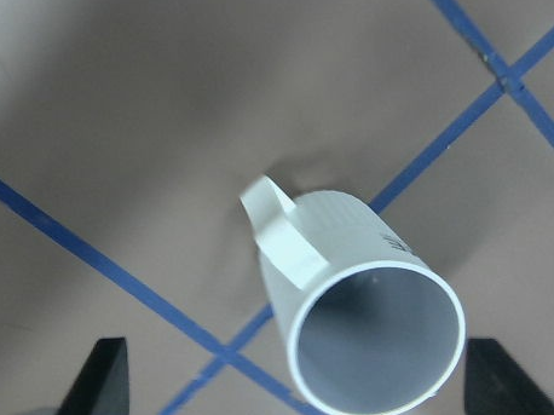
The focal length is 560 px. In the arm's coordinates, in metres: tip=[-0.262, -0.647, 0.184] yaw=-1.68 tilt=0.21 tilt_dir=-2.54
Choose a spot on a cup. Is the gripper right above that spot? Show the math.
Cup: pixel (373, 324)
Spot straight below the gripper: (228, 169)
Error right in the picture ≈ 0.079 m
Error up in the picture ≈ -0.085 m
Picture right, in the arm's axes = (cos(yaw), sin(yaw)) = (cos(-1.68), sin(-1.68)) = (-0.109, -0.994)
Picture up, in the arm's axes = (-sin(yaw), cos(yaw)) = (0.994, -0.109)
Move = error right × picture right + error up × picture up = 0.079 × (-0.109, -0.994) + (-0.085) × (0.994, -0.109) = (-0.093, -0.069) m
Goal = tip + move = (-0.262, -0.647) + (-0.093, -0.069) = (-0.355, -0.716) m
Length of the move = √((-0.093)² + (-0.069)²) = 0.116 m
Lined up (within 0.02 m)? 0.116 ≥ 0.02, so no
